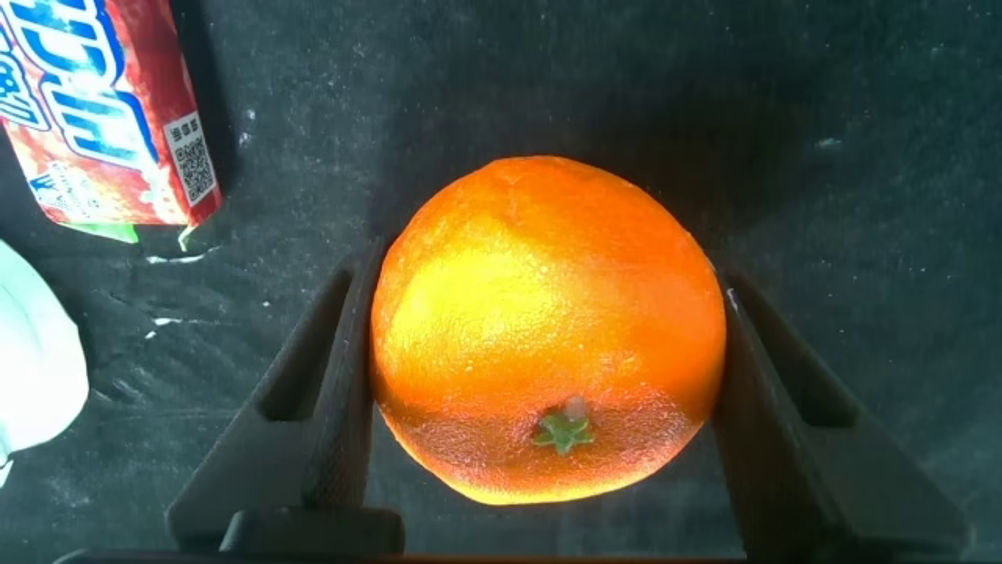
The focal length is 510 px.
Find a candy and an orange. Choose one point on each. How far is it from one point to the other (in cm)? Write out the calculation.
Candy: pixel (99, 112), depth ≈ 8.8 cm
Orange: pixel (548, 306), depth ≈ 7.9 cm
Offset across the image ≈ 8.4 cm
Depth offset = 8.8 − 7.9 = 0.9 cm
Total distance = √(offset across the image² + depth offset²) = √(8.4² + 0.9²) = 8.4 cm
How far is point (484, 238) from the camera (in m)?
0.084
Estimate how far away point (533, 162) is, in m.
0.096
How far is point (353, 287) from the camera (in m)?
0.103
